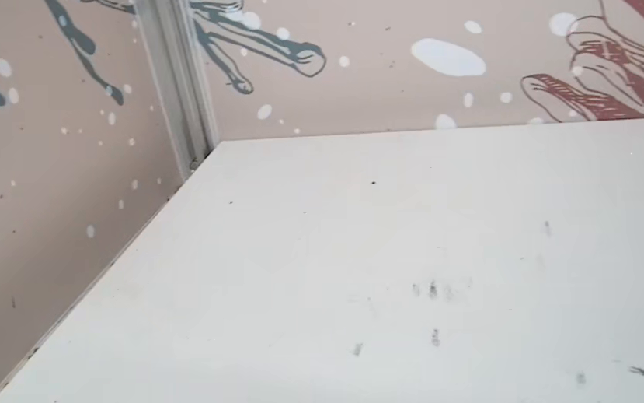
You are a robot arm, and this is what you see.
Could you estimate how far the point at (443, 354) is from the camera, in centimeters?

27.7

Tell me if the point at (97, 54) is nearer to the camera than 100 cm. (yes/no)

Yes.

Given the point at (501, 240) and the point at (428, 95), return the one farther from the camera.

point at (428, 95)

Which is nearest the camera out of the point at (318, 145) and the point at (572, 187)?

point at (572, 187)

